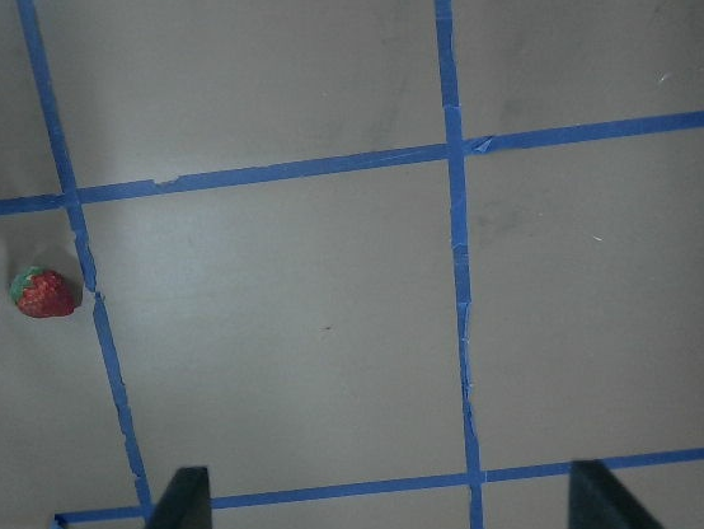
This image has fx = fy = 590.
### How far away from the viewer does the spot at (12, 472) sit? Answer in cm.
roughly 42.2 cm

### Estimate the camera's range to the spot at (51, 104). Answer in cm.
roughly 35.2 cm

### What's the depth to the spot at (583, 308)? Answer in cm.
roughly 39.3 cm

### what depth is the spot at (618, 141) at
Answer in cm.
roughly 36.3 cm

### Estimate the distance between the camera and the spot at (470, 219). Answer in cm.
roughly 37.5 cm

